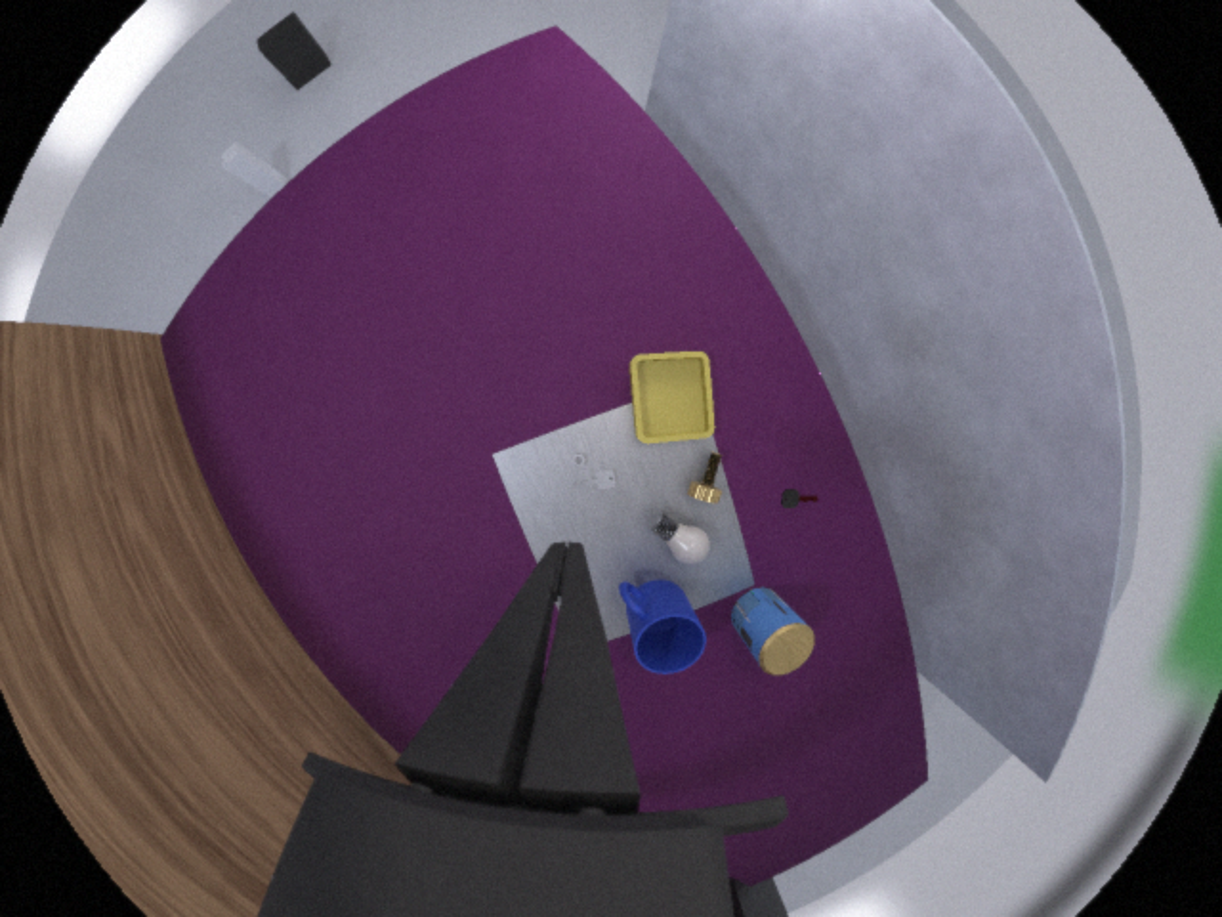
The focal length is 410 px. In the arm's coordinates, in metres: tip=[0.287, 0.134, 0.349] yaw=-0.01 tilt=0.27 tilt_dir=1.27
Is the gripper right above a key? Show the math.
Key: at (795, 499)
Going straight down, the gripper lands at: (578, 458)
Error right in the image ≈ 0.277 m
Error up in the image ≈ -0.058 m
Image right, in the arm's axes = (cos(yaw), sin(yaw)) = (cos(-0.01), sin(-0.01)) = (1.000, -0.010)
Image up, in the arm's axes = (-sin(yaw), cos(yaw)) = (0.010, 1.000)
Move = error right × image right + error up × image up = 0.277 × (1.000, -0.010) + (-0.058) × (0.010, 1.000) = (0.276, -0.061) m
Target = tip + move = (0.287, 0.134) + (0.276, -0.061) = (0.563, 0.073) m
Length of the move = √(0.276² + (-0.061)²) = 0.283 m
Lined up (within 0.02 m)? 0.283 ≥ 0.02, so no
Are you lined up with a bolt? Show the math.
Bolt: at (707, 482)
Going straight down, the gripper lands at: (578, 458)
Error right in the image ≈ 0.146 m
Error up in the image ≈ -0.027 m
Image right, in the arm's axes = (cos(yaw), sin(yaw)) = (cos(-0.01), sin(-0.01)) = (1.000, -0.010)
Image up, in the arm's axes = (-sin(yaw), cos(yaw)) = (0.010, 1.000)
Move = error right × image right + error up × image up = 0.146 × (1.000, -0.010) + (-0.027) × (0.010, 1.000) = (0.146, -0.028) m
Target = tip + move = (0.287, 0.134) + (0.146, -0.028) = (0.433, 0.106) m
Length of the move = √(0.146² + (-0.028)²) = 0.149 m
Lined up (within 0.02 m)? 0.149 ≥ 0.02, so no
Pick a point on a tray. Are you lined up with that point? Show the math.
Tray: at (671, 396)
Going straight down, the gripper lands at: (578, 458)
Error right in the image ≈ 0.107 m
Error up in the image ≈ 0.071 m
Image right, in the arm's axes = (cos(yaw), sin(yaw)) = (cos(-0.01), sin(-0.01)) = (1.000, -0.010)
Image up, in the arm's axes = (-sin(yaw), cos(yaw)) = (0.010, 1.000)
Move = error right × image right + error up × image up = 0.107 × (1.000, -0.010) + 0.071 × (0.010, 1.000) = (0.108, 0.070) m
Target = tip + move = (0.287, 0.134) + (0.108, 0.070) = (0.395, 0.204) m
Length of the move = √(0.108² + 0.070²) = 0.129 m
Lined up (within 0.02 m)? 0.129 ≥ 0.02, so no
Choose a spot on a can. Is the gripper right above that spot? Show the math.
Can: at (772, 631)
Going straight down, the gripper lands at: (578, 458)
Error right in the image ≈ 0.212 m
Error up in the image ≈ -0.187 m
Image right, in the arm's axes = (cos(yaw), sin(yaw)) = (cos(-0.01), sin(-0.01)) = (1.000, -0.010)
Image up, in the arm's axes = (-sin(yaw), cos(yaw)) = (0.010, 1.000)
Move = error right × image right + error up × image up = 0.212 × (1.000, -0.010) + (-0.187) × (0.010, 1.000) = (0.210, -0.189) m
Target = tip + move = (0.287, 0.134) + (0.210, -0.189) = (0.497, -0.055) m
Length of the move = √(0.210² + (-0.189)²) = 0.283 m
Lined up (within 0.02 m)? 0.283 ≥ 0.02, so no
